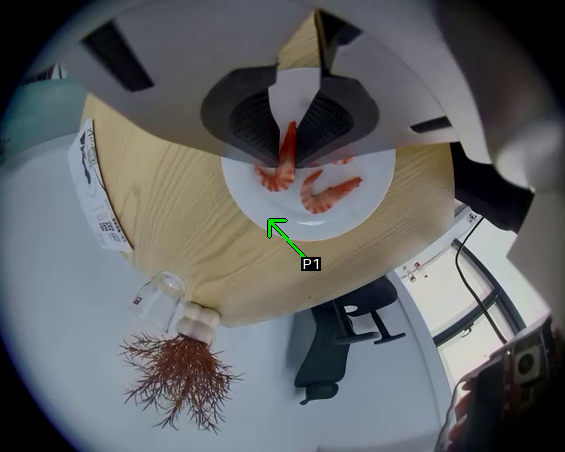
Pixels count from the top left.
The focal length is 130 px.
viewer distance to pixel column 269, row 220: 5.4 inches.
